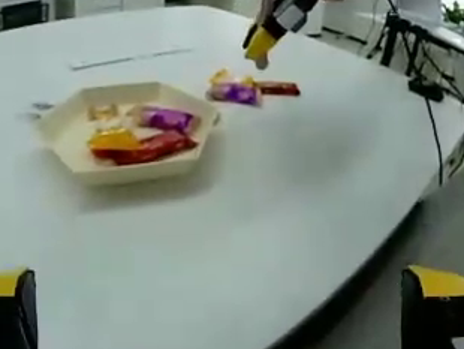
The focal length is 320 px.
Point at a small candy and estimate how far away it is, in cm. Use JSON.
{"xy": [171, 120], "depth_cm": 37.5}
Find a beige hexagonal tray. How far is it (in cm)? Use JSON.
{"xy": [65, 125], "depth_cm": 35.9}
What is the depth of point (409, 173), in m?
0.351
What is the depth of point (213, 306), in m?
0.196
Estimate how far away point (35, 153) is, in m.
0.325
